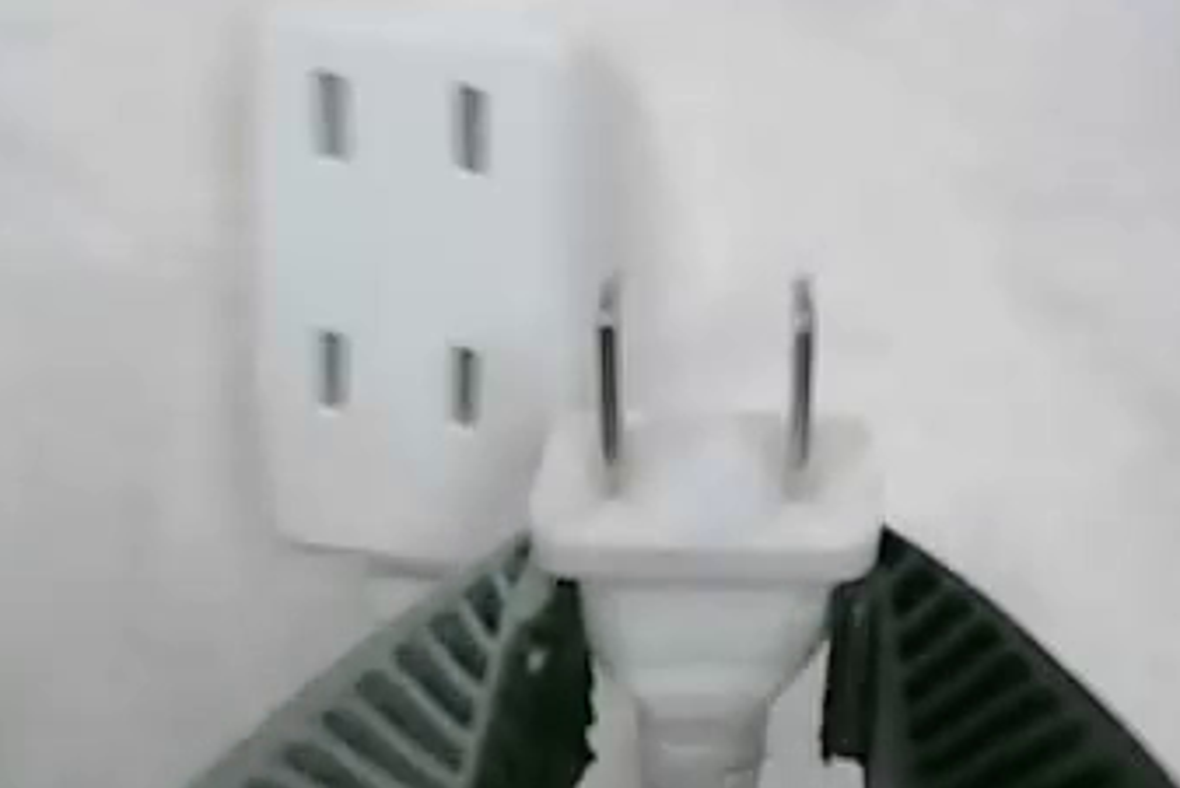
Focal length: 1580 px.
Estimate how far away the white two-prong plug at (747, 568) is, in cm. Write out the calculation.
True size ≈ 2.4 cm
Endpoints: (552, 572), (867, 567)
Apparent size = √((867 - 552)² + (572 - 567)²) = 315 px
Distance from the camera = focal length × true size / apparent size = 1580 × 2.4 / 315 = 12.0 cm
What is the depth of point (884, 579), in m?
0.123
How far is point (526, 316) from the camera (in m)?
0.156
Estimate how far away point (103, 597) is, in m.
0.170
